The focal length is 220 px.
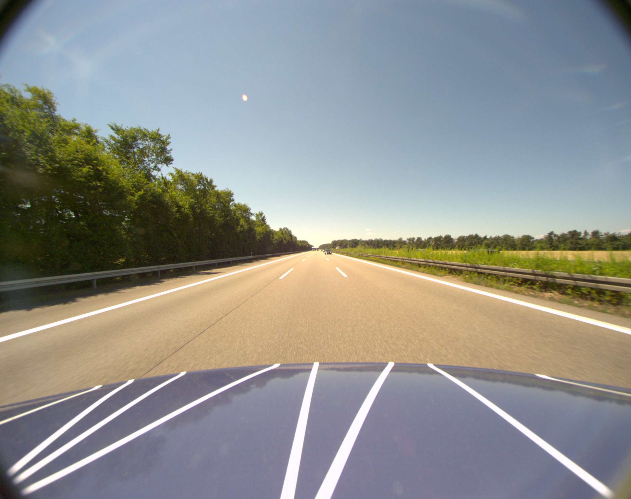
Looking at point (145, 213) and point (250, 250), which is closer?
point (145, 213)

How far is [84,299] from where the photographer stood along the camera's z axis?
27.4 feet

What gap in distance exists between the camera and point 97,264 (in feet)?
38.9

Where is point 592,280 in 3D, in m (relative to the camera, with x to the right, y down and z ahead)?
(6.84, 0.70, 5.50)

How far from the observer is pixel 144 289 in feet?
33.6

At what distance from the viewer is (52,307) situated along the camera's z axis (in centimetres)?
722

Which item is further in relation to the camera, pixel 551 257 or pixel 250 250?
pixel 250 250

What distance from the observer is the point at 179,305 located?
22.8ft

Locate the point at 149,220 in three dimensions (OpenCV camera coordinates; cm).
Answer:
(-1142, -215, 1516)

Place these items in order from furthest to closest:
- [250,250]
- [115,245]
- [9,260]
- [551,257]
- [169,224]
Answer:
[250,250]
[169,224]
[115,245]
[9,260]
[551,257]

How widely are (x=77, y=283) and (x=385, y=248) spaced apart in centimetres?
2399

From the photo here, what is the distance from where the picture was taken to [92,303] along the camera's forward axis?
25.2 ft

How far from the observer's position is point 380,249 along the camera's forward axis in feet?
80.9

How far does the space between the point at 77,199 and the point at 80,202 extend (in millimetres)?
299

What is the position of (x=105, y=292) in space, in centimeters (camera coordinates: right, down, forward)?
(-930, 178, 974)

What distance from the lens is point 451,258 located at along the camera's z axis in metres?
12.3

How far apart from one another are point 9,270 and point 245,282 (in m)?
8.69

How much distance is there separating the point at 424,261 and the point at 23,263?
62.3 ft

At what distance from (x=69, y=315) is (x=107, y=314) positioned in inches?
37.7

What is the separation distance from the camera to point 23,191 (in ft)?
27.2

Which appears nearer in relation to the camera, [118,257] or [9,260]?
[9,260]

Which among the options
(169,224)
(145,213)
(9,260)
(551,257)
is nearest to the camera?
(551,257)

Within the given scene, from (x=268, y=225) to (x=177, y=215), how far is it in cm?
4330
